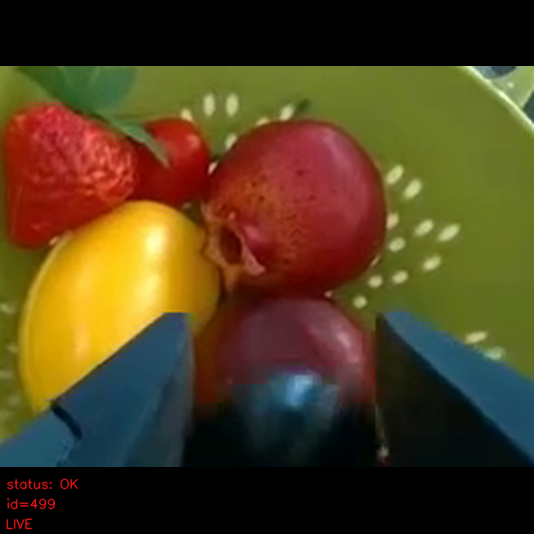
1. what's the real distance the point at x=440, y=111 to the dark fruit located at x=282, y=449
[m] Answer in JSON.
{"result_m": 0.117}
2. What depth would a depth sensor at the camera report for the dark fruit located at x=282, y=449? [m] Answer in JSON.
{"result_m": 0.090}
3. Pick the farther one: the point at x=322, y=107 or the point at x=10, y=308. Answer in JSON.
{"result": "point at x=322, y=107"}
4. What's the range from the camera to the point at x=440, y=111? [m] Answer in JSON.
{"result_m": 0.182}
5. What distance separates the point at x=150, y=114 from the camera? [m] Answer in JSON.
{"result_m": 0.181}
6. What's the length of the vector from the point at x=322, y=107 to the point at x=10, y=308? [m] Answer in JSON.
{"result_m": 0.095}
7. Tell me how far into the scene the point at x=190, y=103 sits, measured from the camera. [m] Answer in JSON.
{"result_m": 0.189}
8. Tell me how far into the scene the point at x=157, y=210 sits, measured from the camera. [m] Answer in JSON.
{"result_m": 0.169}
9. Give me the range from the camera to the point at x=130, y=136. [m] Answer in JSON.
{"result_m": 0.167}
